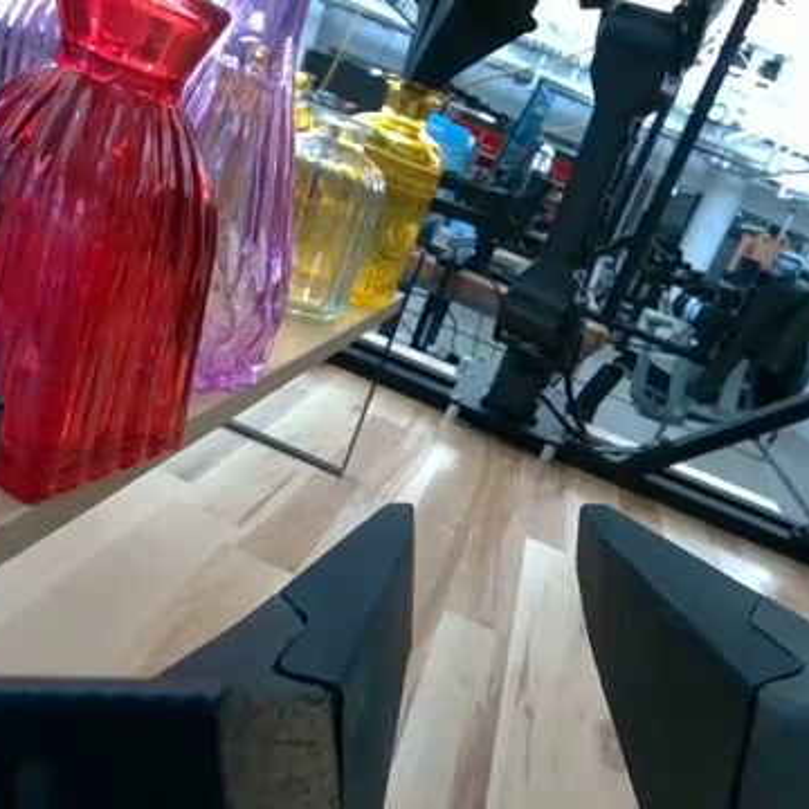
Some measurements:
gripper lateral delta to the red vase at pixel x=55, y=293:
9.2 cm left
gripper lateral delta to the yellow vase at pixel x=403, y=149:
3.1 cm left
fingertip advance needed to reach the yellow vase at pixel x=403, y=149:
31.7 cm
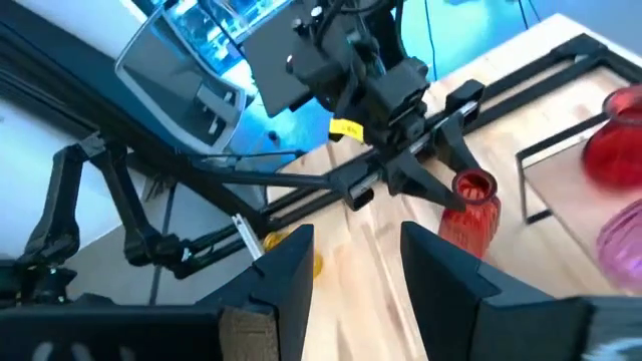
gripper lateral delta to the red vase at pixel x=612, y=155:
26.6 cm right
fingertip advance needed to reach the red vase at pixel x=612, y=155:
20.6 cm
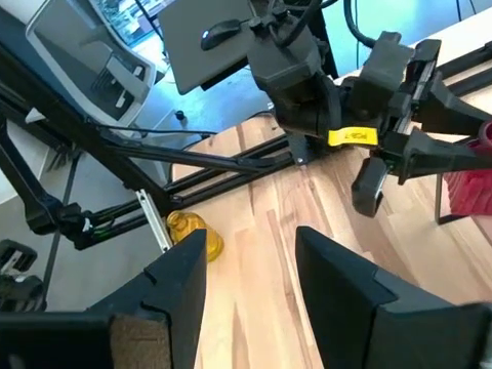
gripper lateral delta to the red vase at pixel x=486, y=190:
24.4 cm right
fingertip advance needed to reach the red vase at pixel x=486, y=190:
19.9 cm
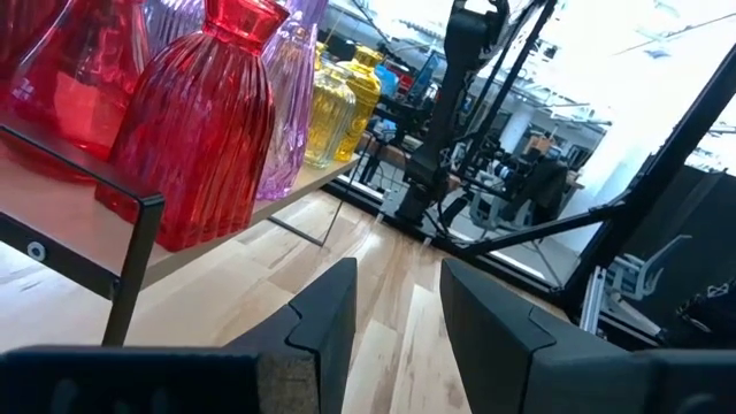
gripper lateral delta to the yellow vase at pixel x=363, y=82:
1.8 cm left
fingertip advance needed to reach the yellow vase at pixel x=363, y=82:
32.7 cm
